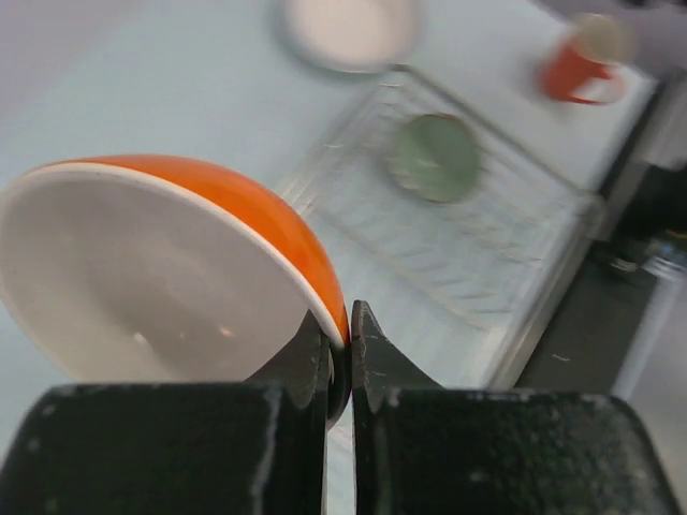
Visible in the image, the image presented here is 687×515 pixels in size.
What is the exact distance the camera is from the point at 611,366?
0.559m

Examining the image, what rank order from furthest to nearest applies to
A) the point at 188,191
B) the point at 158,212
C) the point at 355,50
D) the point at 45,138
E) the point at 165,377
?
the point at 355,50 → the point at 45,138 → the point at 165,377 → the point at 158,212 → the point at 188,191

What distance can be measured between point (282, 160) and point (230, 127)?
0.283 feet

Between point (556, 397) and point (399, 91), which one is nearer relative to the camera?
point (556, 397)

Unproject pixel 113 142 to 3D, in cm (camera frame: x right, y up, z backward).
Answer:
(-30.7, 15.6, -54.6)

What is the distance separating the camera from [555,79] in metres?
0.626

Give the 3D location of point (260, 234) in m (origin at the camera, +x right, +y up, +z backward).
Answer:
(-0.021, 0.006, -0.100)

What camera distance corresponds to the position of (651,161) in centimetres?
65.3

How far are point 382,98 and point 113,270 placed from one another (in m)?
0.540

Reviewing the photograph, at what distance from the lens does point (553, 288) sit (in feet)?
1.899

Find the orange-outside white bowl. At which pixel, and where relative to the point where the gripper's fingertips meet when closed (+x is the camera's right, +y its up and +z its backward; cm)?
[161,268], offset (-6.8, 1.5, -0.7)

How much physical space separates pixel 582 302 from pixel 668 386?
0.159 m

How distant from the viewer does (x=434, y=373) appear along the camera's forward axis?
1.732 feet

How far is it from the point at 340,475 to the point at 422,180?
0.472 metres

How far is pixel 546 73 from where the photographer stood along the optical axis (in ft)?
2.115

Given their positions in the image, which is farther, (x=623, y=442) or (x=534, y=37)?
(x=534, y=37)

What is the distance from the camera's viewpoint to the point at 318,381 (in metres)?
0.079

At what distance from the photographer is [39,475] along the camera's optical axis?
3.0cm
